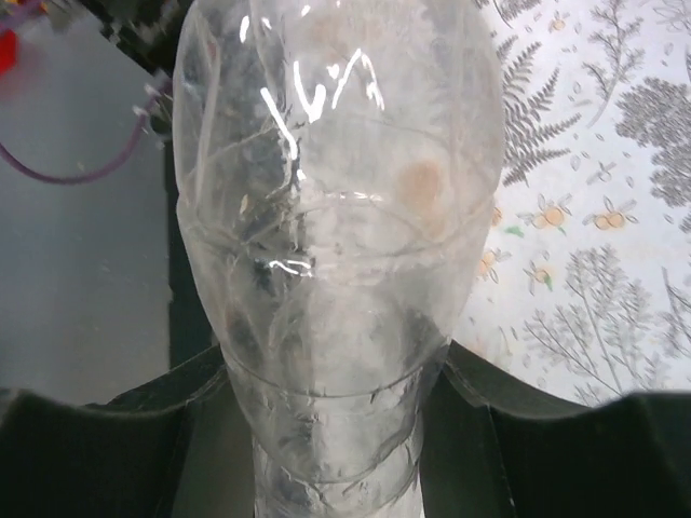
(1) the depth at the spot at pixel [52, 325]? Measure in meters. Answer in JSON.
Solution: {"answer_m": 0.467}
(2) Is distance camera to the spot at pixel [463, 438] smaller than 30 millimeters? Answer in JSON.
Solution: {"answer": false}
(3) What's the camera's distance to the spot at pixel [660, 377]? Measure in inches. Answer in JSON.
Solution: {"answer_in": 9.6}
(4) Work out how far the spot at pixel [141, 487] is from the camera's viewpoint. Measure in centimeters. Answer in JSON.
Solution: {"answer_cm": 5.5}
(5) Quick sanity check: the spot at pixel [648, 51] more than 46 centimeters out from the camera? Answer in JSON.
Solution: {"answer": false}
